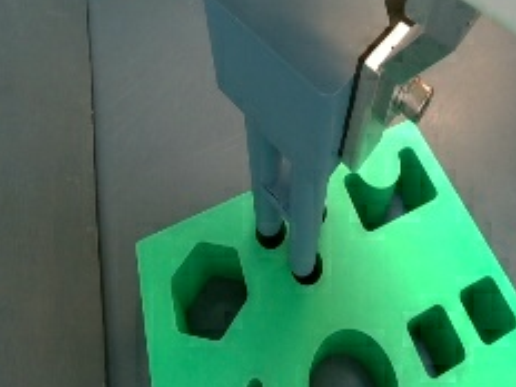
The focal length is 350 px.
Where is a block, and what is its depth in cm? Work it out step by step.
Location: (412, 290)
Opposite edges: (141, 279), (508, 279)
Size in pixels = 508 - 141 = 367 px
Physical size ~ 24.7 cm
Depth = focal length * physical size / size in pixels = 350 * 24.7 / 367 = 23.6 cm
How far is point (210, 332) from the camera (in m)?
0.267
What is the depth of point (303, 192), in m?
0.167
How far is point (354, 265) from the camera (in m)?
0.237
